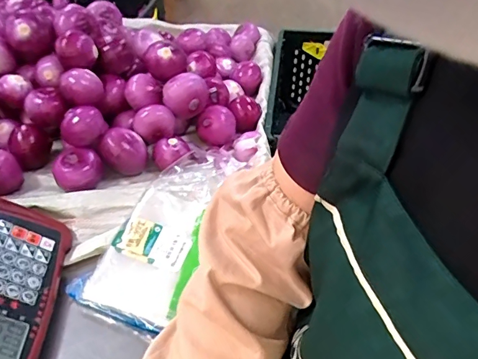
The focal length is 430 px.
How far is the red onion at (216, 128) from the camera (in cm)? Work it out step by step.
Edge pixels: (216, 105), (216, 146)
Actual size ≈ 8.3 cm
Size in the image = 146 - 105 = 41 px
Distance = focal length × actual size / size in the image = 430 × 8.3 / 41 = 87.0 cm
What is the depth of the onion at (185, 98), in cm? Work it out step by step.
Edge pixels: (185, 72), (185, 119)
Actual size ≈ 9.1 cm
Size in the image = 119 - 72 = 47 px
Distance = focal length × actual size / size in the image = 430 × 9.1 / 47 = 83.3 cm
